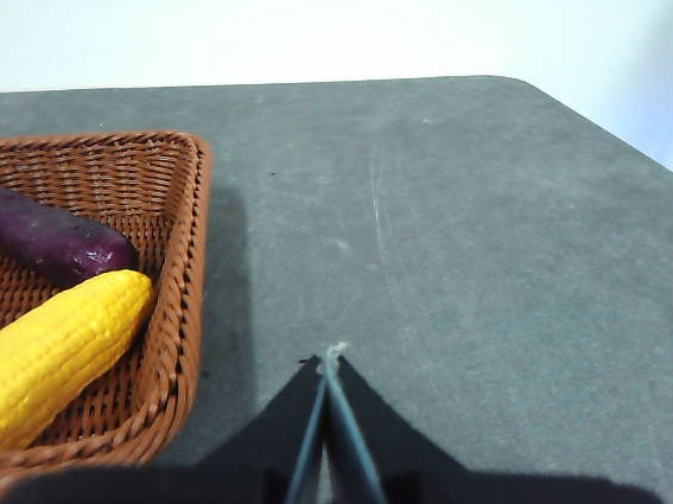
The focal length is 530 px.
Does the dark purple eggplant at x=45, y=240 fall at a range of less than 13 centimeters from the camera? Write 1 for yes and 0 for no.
0

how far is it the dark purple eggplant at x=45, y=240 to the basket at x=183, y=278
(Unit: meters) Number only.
0.101

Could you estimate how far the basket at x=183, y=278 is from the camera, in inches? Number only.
9.9

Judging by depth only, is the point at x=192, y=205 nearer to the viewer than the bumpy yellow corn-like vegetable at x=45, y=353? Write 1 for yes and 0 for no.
0

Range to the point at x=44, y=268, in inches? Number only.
11.6

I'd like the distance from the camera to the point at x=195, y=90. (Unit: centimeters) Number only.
68.5

